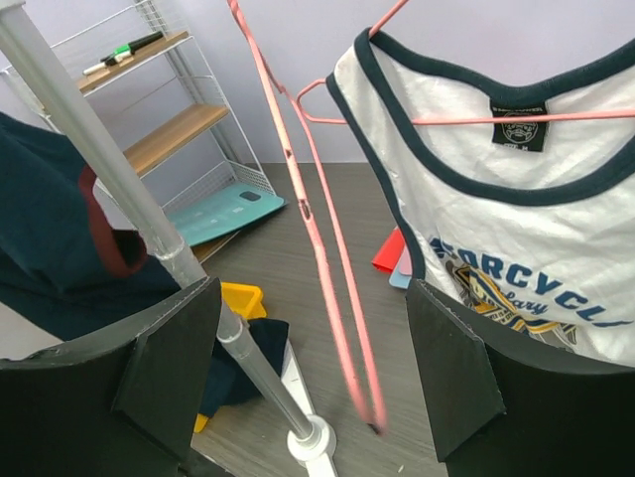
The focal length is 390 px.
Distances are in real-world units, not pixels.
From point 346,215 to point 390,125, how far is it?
492mm

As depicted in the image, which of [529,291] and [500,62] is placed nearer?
[529,291]

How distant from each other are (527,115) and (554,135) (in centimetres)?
2.3

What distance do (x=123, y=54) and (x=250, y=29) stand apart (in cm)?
27.3

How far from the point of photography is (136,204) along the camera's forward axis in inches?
9.81

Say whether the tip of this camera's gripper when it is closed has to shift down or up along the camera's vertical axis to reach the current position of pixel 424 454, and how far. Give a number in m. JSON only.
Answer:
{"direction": "down", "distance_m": 0.235}

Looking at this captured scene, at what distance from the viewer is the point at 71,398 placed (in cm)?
6.0

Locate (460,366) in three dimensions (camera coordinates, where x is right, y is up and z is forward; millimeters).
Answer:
(34, -31, 93)

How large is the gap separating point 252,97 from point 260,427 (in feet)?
2.539

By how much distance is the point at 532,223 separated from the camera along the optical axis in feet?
1.047

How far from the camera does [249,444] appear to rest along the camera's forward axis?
533mm

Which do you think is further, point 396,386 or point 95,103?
point 95,103

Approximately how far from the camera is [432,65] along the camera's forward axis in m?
0.294

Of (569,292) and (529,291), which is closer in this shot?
(569,292)

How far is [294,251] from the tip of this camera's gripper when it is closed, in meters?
0.656

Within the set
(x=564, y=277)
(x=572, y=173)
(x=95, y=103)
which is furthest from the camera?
(x=95, y=103)

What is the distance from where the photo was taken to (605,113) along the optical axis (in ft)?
0.776

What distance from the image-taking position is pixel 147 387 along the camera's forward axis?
86 millimetres

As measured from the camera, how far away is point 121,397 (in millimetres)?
75

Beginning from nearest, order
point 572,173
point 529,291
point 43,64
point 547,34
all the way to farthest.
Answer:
point 43,64, point 572,173, point 529,291, point 547,34

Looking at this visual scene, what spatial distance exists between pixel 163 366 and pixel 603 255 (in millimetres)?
325

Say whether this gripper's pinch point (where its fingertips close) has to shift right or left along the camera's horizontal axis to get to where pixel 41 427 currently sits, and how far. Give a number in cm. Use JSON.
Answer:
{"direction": "left", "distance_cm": 3.8}

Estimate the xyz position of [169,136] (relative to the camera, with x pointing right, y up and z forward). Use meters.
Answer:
(-0.321, 0.217, 0.828)

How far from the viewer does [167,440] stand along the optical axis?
0.097 meters

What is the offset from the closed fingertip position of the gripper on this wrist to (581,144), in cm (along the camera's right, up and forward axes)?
(17.9, 8.1, 10.9)

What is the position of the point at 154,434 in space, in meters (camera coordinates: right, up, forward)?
(-0.038, -0.046, 0.090)

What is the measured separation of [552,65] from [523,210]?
18.25 inches
